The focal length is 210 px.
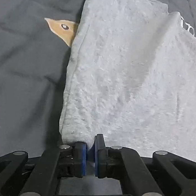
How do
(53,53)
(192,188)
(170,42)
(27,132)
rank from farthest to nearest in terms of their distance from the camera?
(170,42) > (53,53) > (27,132) > (192,188)

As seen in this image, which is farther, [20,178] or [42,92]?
[42,92]

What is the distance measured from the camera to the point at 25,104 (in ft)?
0.55

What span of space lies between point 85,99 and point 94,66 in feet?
0.14

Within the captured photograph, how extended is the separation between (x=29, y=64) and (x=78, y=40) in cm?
5.9

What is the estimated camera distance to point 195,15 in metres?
0.56

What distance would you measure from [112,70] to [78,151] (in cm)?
12.3

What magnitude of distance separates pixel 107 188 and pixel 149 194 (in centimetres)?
12.8

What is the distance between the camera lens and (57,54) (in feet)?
0.67

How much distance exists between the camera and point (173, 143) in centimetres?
23.9

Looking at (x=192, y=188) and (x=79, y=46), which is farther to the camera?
(x=79, y=46)

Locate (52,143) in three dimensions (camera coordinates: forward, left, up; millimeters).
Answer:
(168, 38, -38)

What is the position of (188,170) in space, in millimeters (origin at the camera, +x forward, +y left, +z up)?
(85, -41, -33)

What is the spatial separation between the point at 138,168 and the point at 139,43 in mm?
220

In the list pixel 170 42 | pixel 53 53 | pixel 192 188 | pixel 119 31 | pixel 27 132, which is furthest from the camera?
pixel 170 42

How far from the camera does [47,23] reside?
8.35 inches

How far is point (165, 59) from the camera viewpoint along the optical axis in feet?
0.98

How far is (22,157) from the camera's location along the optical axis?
0.09m

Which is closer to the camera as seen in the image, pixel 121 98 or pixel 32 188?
pixel 32 188

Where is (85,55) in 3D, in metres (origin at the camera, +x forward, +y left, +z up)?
(0.209, 0.013, 0.043)

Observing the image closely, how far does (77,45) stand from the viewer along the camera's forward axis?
208 mm

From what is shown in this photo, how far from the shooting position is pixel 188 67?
0.35 m

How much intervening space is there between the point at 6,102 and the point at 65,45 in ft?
0.30
